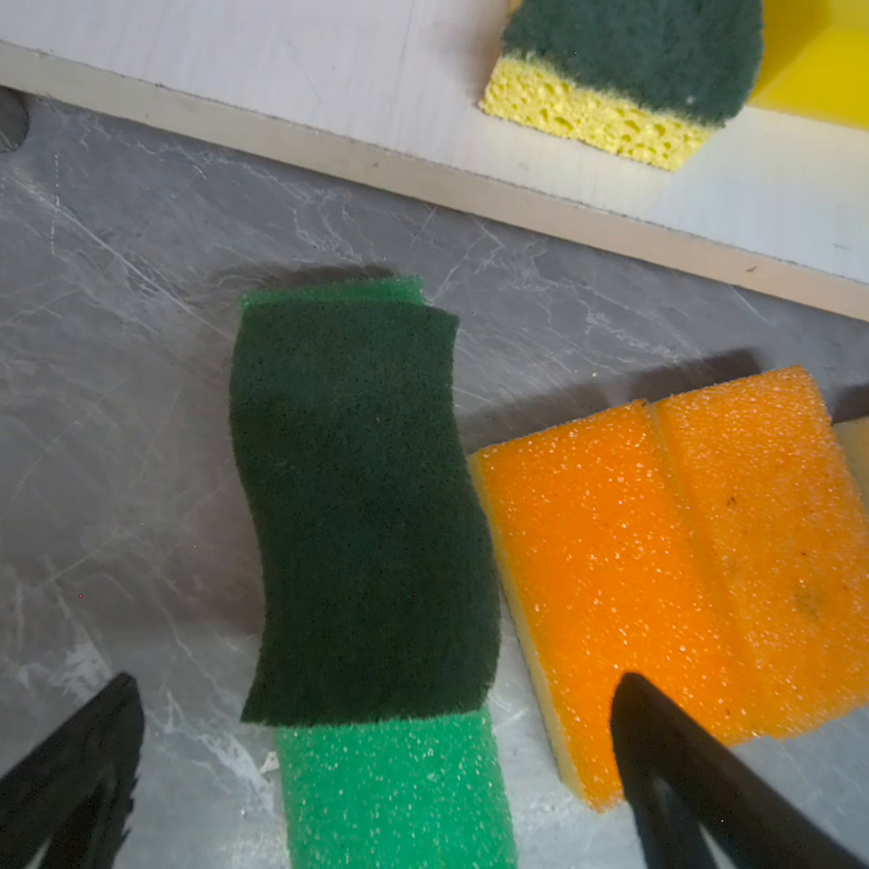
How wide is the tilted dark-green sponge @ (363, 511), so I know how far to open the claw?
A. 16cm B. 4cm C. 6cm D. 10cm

C. 6cm

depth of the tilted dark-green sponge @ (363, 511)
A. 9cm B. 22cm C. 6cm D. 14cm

D. 14cm

